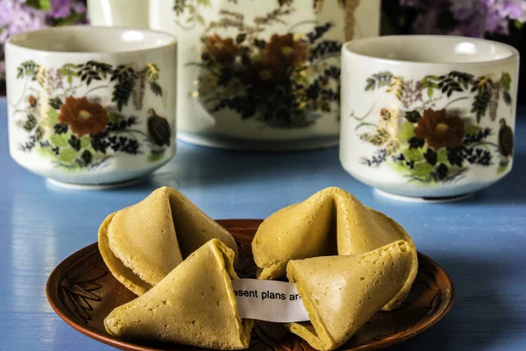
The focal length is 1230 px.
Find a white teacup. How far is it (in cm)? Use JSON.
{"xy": [428, 113], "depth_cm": 52.4}
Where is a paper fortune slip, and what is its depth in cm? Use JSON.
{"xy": [269, 301], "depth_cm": 41.9}
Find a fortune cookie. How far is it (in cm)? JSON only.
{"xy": [327, 235], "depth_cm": 45.2}
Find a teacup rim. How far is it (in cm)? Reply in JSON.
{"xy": [421, 62], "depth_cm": 52.9}
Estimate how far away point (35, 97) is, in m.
0.543
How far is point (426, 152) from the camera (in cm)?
53.0
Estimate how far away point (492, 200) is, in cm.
55.9
